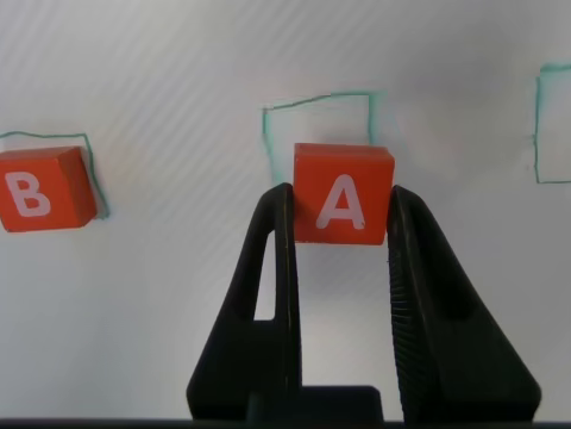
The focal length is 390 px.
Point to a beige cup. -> I can't tell, because I don't see any beige cup.
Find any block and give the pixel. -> (343, 194)
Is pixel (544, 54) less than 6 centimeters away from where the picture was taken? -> nope
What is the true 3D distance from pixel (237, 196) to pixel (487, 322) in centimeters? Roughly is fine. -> Straight line: 11 centimeters.
